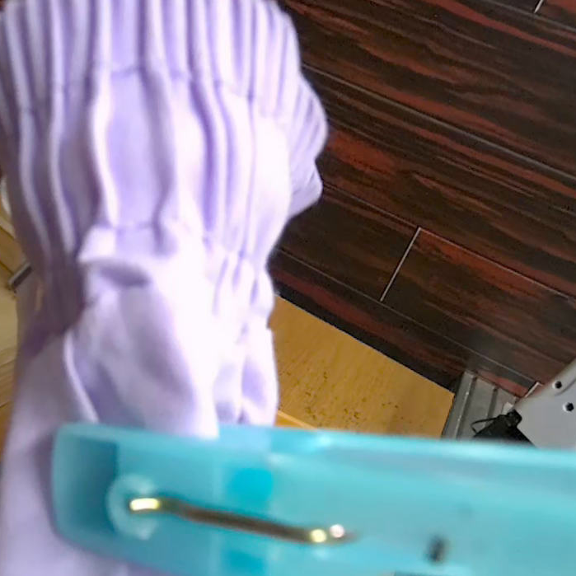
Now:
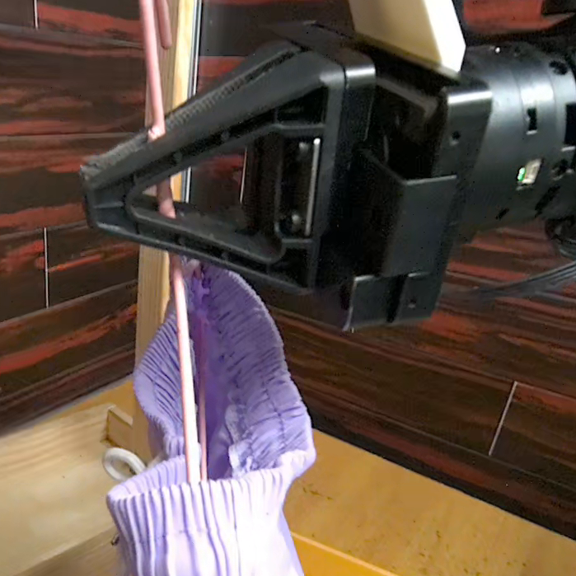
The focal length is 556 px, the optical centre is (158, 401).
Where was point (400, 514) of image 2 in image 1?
[289, 353]
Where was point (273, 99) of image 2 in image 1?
moved
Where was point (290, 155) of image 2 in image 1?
moved
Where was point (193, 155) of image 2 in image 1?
moved
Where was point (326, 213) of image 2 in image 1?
moved
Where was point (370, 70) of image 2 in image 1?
moved
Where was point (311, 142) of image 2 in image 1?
moved
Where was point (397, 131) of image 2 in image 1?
moved
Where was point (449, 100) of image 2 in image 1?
moved
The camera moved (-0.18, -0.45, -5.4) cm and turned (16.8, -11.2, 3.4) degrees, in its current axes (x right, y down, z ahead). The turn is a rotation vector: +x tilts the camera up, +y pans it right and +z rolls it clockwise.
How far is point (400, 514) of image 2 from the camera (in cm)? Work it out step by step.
Same point in image 1: (289, 353)
Lens distortion: small, but non-square pixels can throw off triangulation
Depth ~ 70.5 cm
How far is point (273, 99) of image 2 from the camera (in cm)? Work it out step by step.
Same point in image 1: it moved, so can't triangulate
Depth ~ 14.9 cm
